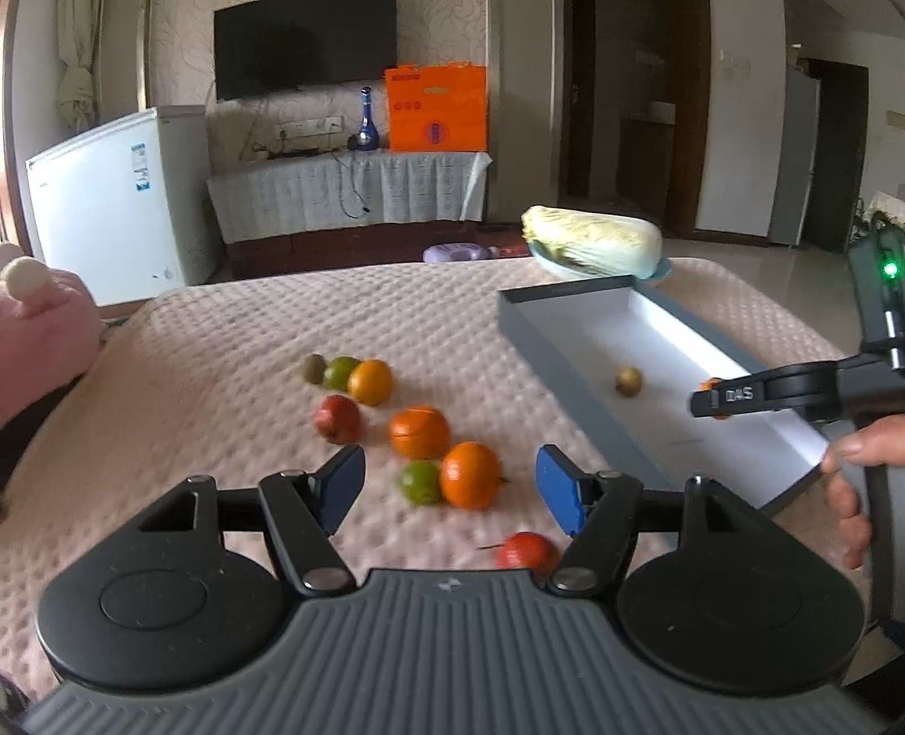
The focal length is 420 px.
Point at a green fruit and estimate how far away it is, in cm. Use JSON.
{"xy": [420, 483], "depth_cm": 23.8}
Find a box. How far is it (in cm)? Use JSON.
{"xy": [565, 362], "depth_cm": 29.9}
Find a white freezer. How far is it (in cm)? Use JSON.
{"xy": [113, 198], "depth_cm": 123.7}
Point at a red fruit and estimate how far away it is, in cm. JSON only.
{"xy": [525, 552], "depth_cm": 18.8}
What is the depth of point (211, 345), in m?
0.402
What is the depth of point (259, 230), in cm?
168.6
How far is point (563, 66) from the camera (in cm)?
177.3
